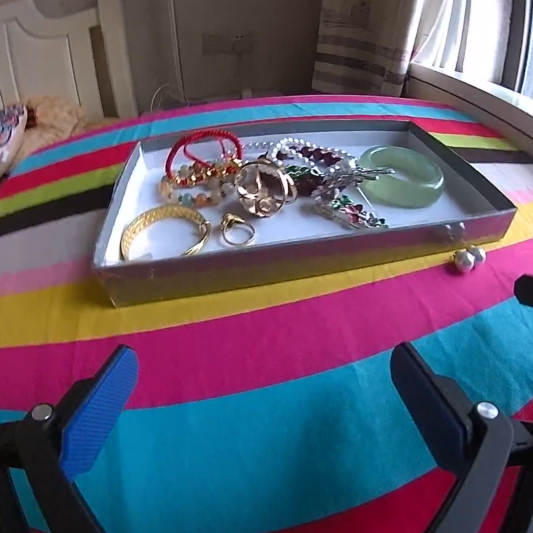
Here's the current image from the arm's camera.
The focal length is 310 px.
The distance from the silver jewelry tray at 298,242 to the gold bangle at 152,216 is 11.5 cm.
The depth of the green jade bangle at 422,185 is 21.1 cm.
